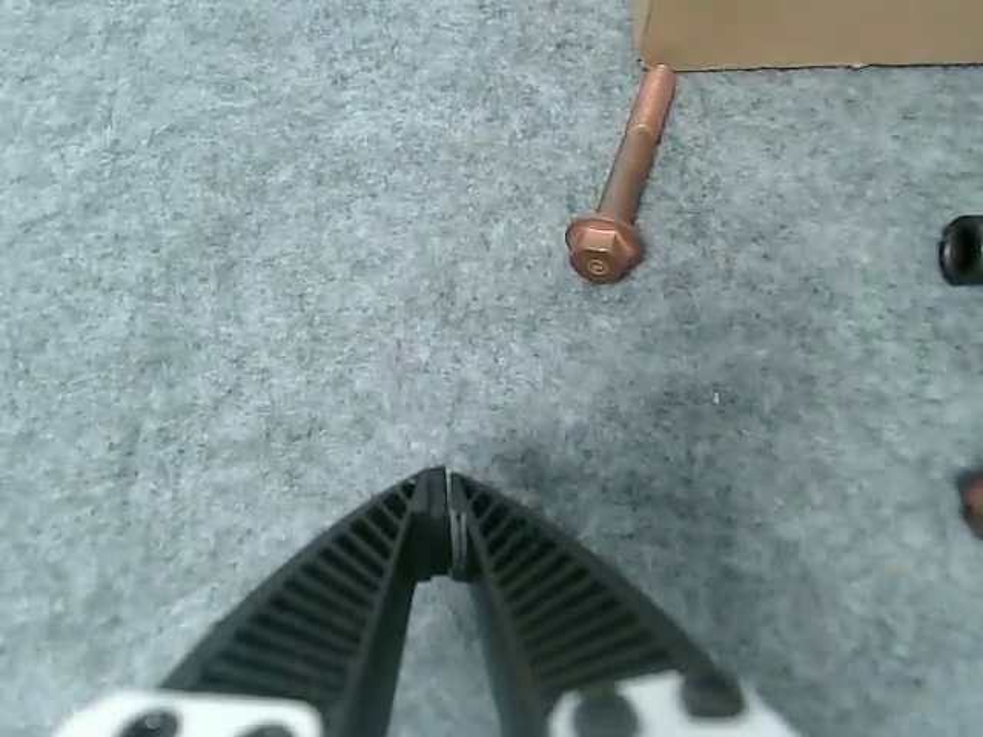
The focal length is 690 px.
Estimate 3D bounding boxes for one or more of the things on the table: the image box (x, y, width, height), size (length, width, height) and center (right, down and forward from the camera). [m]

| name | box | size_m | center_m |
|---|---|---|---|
| copper flange bolt | [565, 66, 111, 218] | [0.075, 0.019, 0.017] | [0.041, -0.057, 0.195] |

